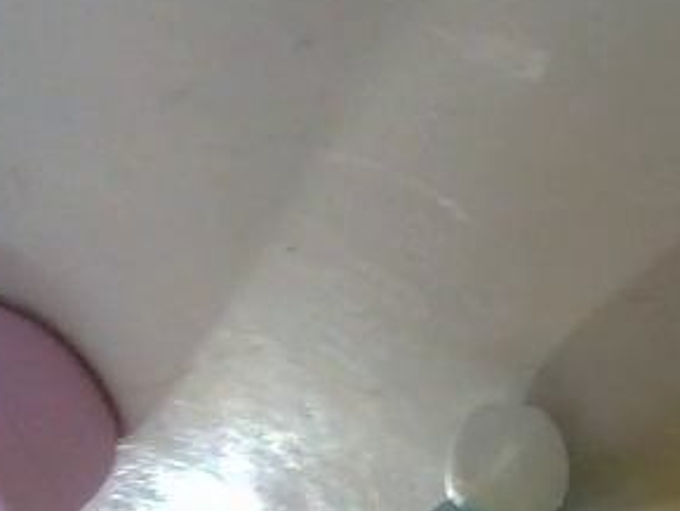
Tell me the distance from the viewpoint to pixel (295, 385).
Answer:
11.8 centimetres
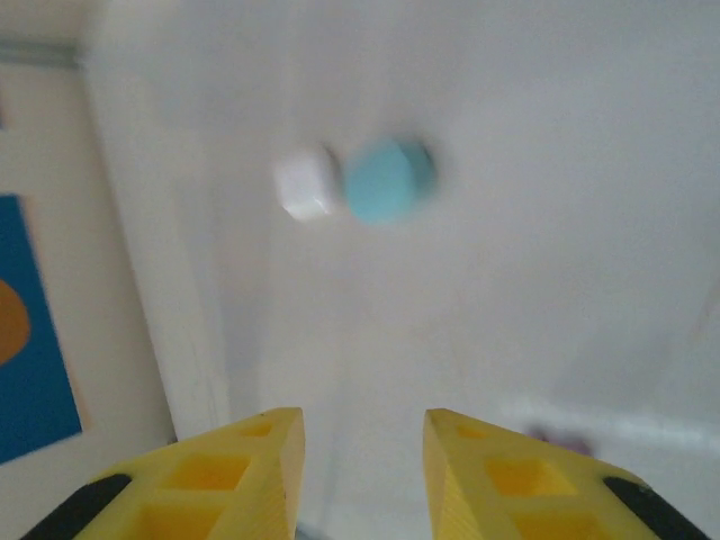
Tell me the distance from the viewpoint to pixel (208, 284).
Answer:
53.3 centimetres
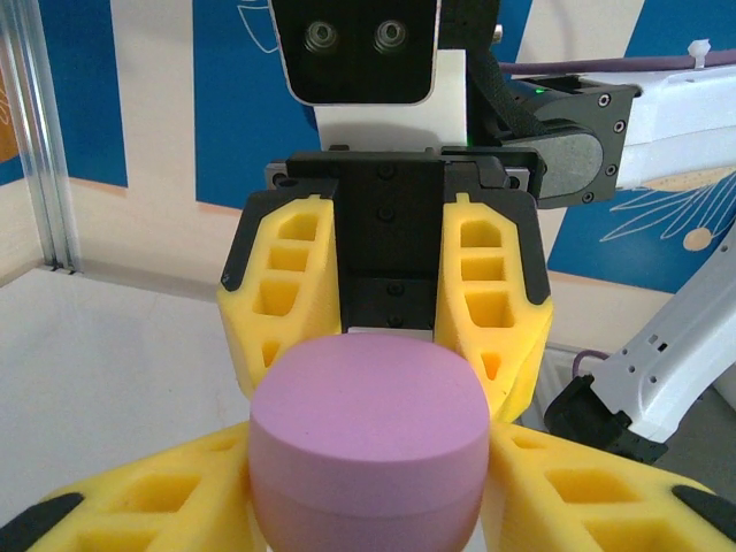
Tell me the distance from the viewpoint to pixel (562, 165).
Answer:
20.9 centimetres
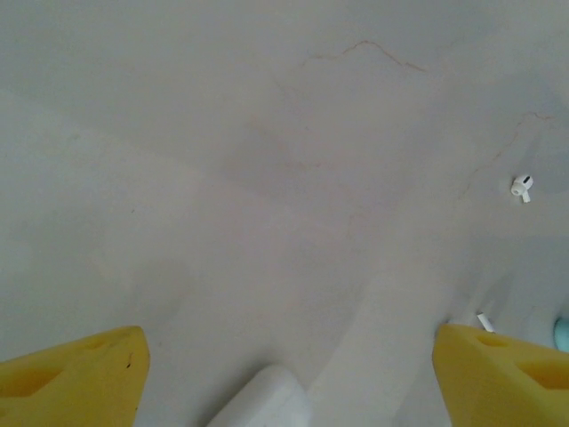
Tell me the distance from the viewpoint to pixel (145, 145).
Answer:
17.0 centimetres
